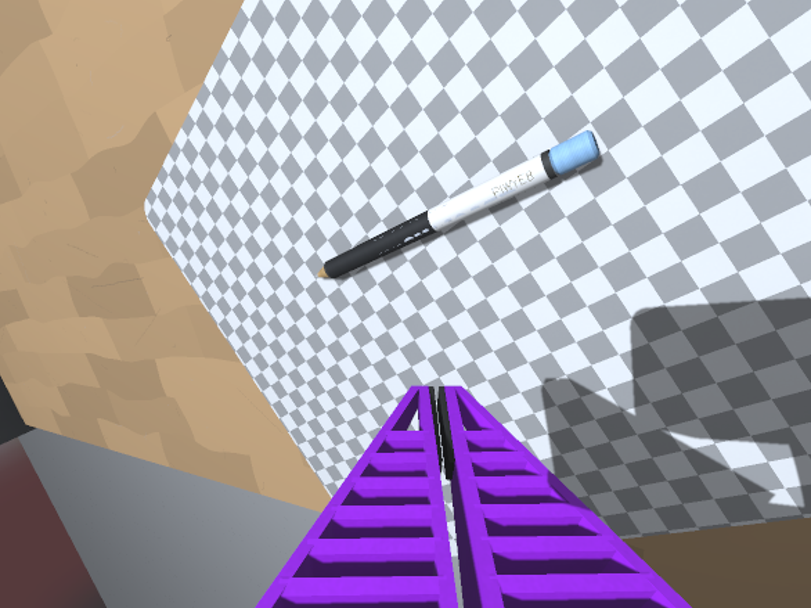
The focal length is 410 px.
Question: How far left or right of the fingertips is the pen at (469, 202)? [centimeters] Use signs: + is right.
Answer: 1.9

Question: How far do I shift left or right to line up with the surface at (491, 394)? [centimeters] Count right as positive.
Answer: 3.4

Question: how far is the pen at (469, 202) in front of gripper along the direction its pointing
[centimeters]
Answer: 8.1

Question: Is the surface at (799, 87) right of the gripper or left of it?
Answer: right

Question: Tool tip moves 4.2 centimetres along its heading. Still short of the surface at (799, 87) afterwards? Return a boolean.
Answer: true

